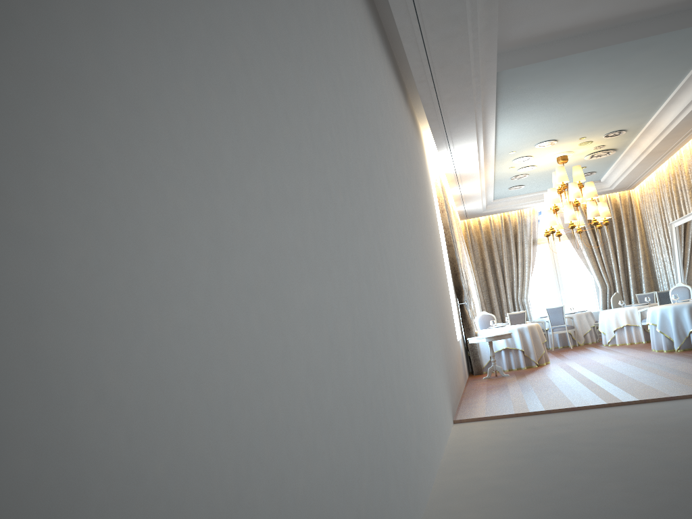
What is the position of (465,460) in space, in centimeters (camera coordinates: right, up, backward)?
(102, -171, -511)

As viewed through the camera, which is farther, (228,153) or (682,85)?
(682,85)

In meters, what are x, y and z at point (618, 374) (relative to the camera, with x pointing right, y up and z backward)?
(4.03, -1.70, -8.86)

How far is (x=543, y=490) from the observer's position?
3.96 meters

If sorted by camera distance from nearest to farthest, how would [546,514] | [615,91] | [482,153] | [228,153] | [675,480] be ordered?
[228,153] < [546,514] < [675,480] < [615,91] < [482,153]

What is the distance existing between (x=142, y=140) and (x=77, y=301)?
417mm

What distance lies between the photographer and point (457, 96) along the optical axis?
799 cm

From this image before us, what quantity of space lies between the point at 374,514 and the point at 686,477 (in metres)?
2.39

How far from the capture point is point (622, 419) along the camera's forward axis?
231 inches

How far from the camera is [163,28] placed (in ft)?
4.63

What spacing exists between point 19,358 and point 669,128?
1262 centimetres

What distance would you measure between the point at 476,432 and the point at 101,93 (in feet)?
19.3

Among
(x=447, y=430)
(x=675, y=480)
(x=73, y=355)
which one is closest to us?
(x=73, y=355)

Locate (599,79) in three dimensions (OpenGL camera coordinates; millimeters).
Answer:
(3729, 2653, -8829)

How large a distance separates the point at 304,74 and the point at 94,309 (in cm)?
196

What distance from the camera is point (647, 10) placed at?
7.40 metres

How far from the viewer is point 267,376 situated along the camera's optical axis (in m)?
1.68

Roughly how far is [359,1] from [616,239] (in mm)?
14366

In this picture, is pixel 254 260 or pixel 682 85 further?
pixel 682 85

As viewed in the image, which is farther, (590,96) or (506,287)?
(506,287)

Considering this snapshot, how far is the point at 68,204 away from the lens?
0.97 m

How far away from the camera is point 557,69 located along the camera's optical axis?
8.22 m

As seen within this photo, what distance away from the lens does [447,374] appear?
724 centimetres
